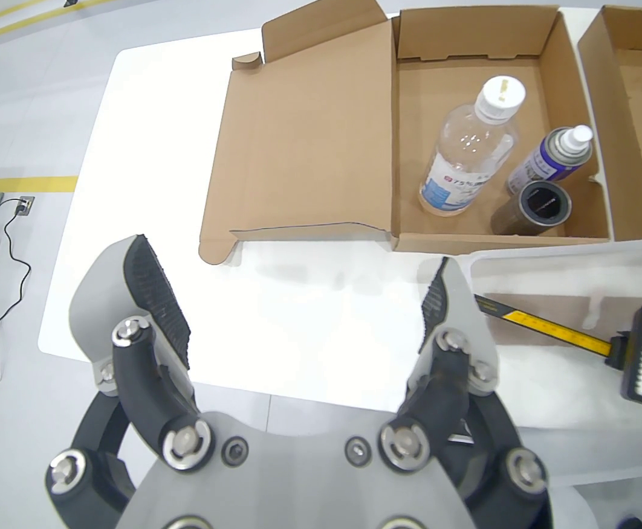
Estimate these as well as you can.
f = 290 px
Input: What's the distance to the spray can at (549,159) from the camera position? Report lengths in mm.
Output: From the lens, the spray can at (549,159) is about 284 mm away.
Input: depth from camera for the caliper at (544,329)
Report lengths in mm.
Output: Relative to the camera, the caliper at (544,329) sits at a depth of 312 mm.
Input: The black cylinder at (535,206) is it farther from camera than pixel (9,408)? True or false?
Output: false
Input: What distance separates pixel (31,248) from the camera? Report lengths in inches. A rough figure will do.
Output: Pixel (31,248) has a depth from the camera of 55 in.
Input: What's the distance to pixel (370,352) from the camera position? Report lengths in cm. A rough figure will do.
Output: Pixel (370,352) has a depth from the camera of 36 cm.
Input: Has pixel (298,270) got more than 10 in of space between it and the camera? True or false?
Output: true
